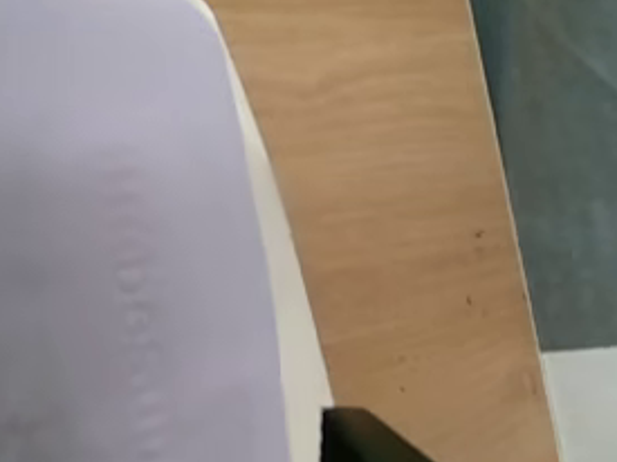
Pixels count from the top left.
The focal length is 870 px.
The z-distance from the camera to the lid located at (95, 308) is 14.5 cm.
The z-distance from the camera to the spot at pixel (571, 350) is 33.0 cm.
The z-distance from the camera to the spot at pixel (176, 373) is 15.6 cm.
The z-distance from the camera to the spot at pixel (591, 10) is 31.9 cm.
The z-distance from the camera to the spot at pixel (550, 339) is 33.3 cm.
